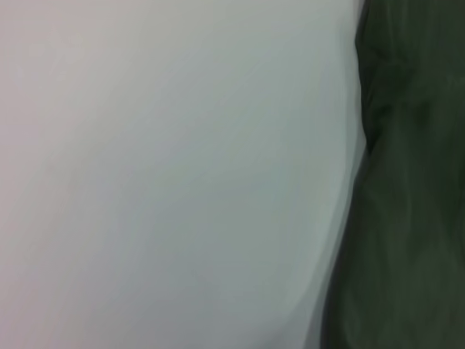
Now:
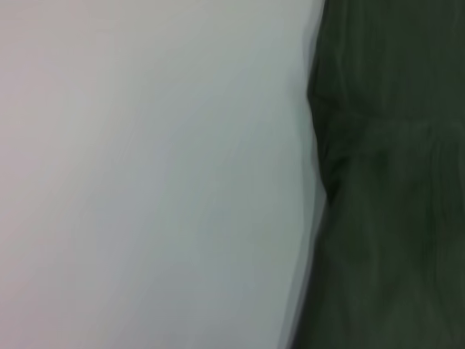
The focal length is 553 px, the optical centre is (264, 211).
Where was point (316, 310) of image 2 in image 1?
[352, 249]
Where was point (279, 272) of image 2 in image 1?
[321, 208]
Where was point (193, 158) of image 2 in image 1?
[249, 88]
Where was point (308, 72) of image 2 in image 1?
[358, 18]
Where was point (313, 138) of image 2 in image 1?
[359, 84]
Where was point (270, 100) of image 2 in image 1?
[322, 42]
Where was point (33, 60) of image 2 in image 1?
out of view
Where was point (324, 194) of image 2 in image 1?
[365, 140]
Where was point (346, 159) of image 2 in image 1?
[388, 108]
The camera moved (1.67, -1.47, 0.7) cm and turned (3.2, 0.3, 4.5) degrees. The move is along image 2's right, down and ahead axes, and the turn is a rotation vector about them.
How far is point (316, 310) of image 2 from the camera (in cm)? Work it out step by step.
Same point in image 1: (352, 249)
Lens distortion: small
Corrected for the turn = (352, 249) rotated by (-3.2, -0.3, -4.5) degrees = (353, 273)
Disparity in x = 353 − 316 = 37 px
Pixels from centre = 353 − 264 = 89 px
Depth = (focal length × move right − pixels from centre × move ahead) ÷ disparity = (553 × 1.67 − 89 × 0.7) ÷ 37 = (923.51 − 62.3) ÷ 37 = 861.21 ÷ 37 = 23.3 cm
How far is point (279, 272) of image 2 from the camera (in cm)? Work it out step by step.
Same point in image 1: (321, 208)
Lens distortion: small
Corrected for the turn = (321, 208) rotated by (-3.2, -0.3, -4.5) degrees = (319, 235)
Disparity in x = 319 − 279 = 40 px
Pixels from centre = 319 − 264 = 55 px
Depth = (focal length × move right − pixels from centre × move ahead) ÷ disparity = (553 × 1.67 − 55 × 0.7) ÷ 40 = (923.51 − 38.5) ÷ 40 = 885.01 ÷ 40 = 22.1 cm
